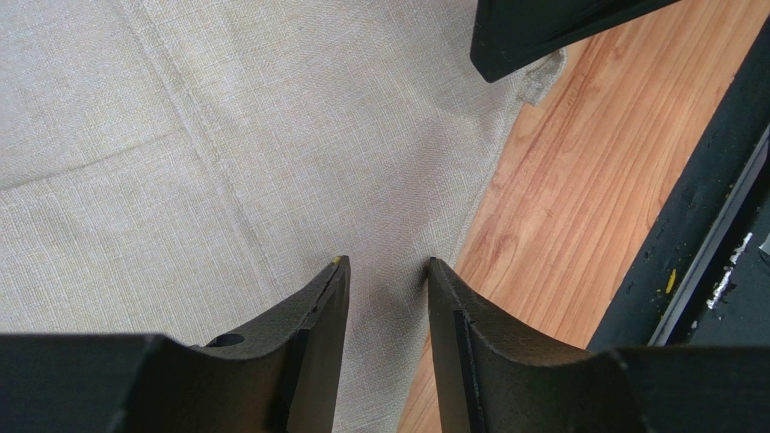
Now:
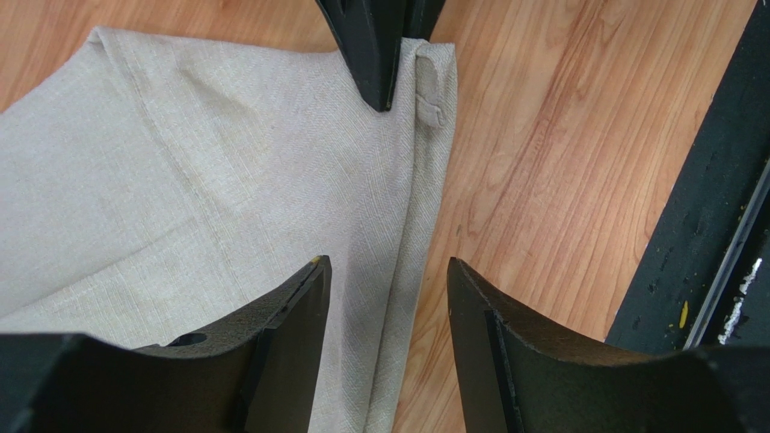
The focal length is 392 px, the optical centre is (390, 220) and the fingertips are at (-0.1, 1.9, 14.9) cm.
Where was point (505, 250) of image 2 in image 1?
[527, 206]
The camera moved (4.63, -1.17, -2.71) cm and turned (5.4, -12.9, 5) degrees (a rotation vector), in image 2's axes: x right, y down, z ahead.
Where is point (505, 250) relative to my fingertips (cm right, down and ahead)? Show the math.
Match in image 1: (527, 206)
Lens distortion: small
With the camera's turn undone = (527, 206) rotated by (-5.4, 12.9, -5) degrees = (636, 226)
Shift in x = 636 − 505 = 131 px
Pixels from centre = 636 − 390 = 246 px
Depth = (focal length × move right − pixels from centre × move ahead) / shift = (392 × 4.63 − 246 × (-2.71)) / 131 = (1814.96 − (-666.66)) / 131 = 2481.62 / 131 = 18.9 cm
Right of the camera = (x − centre x) × depth / focal length = (505 − 390) × 18.9 / 392 = 5.5 cm
Down from the camera = (y − centre y) × depth / focal length = (250 − 220) × 18.9 / 392 = 1.4 cm
From the fingertips = (right, down, depth) − fingertips = (5.5, 1.4, 18.9) − (-0.1, 1.9, 14.9) = (5.6, -0.5, 4.0) cm
Would closing now pinch that exact spot? no
